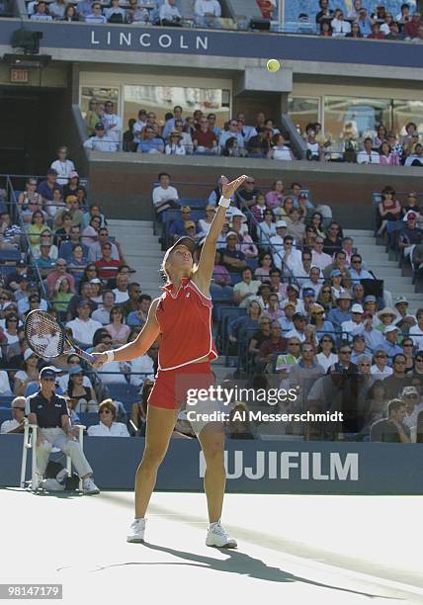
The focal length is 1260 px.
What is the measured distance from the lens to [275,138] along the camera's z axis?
995 inches

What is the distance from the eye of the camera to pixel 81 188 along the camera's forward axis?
2233cm

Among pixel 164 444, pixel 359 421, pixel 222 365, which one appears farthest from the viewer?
pixel 222 365

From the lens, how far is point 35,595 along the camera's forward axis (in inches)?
222

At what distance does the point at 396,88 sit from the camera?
2828 centimetres

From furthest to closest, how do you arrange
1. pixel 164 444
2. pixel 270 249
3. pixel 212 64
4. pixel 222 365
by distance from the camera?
1. pixel 212 64
2. pixel 270 249
3. pixel 222 365
4. pixel 164 444

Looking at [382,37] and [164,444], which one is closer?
[164,444]

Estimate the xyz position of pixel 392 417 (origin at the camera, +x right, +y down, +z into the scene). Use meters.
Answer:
(2.20, 1.40, 15.28)

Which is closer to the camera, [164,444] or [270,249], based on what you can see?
[164,444]

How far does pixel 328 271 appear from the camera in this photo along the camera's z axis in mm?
21391

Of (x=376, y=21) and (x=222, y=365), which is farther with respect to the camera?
(x=376, y=21)

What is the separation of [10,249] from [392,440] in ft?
25.0

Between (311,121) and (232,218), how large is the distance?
24.4ft

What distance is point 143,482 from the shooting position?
780 cm

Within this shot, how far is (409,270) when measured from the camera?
919 inches

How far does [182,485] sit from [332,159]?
1273 centimetres

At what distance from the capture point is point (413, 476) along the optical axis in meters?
15.4

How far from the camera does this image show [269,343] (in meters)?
17.1

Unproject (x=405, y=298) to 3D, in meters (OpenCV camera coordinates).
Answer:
(3.45, -0.08, 22.30)

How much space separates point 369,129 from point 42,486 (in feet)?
54.5

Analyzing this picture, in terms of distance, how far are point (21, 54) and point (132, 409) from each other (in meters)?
11.4

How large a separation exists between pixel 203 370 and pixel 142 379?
30.7ft

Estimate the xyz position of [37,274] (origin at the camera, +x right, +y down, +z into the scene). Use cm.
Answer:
(-267, -43, 1923)
